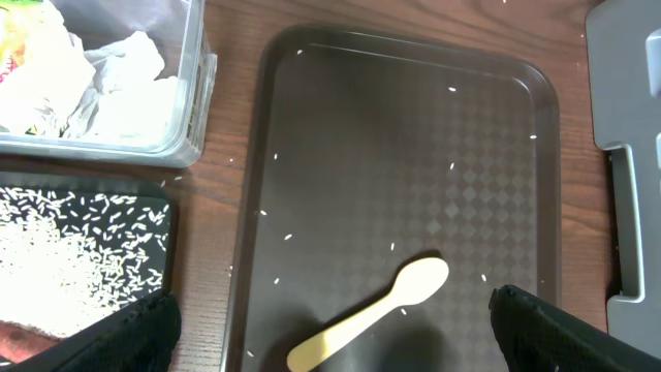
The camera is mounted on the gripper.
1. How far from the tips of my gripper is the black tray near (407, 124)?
10.3 in
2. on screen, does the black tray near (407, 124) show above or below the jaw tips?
above
